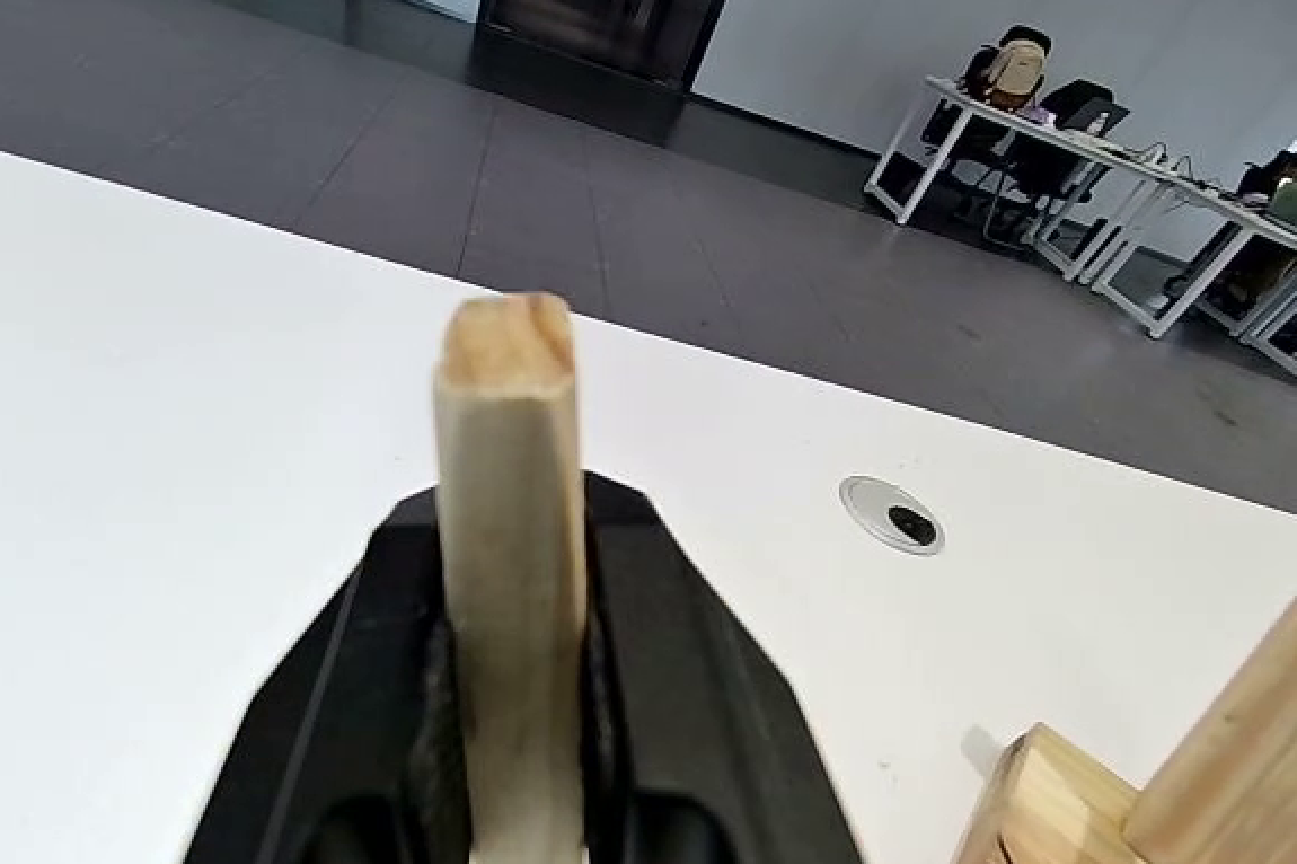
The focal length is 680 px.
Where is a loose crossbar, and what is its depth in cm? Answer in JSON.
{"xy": [510, 474], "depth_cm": 6.2}
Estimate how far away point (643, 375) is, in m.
0.455
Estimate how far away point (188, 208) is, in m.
0.439
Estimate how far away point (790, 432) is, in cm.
45.6
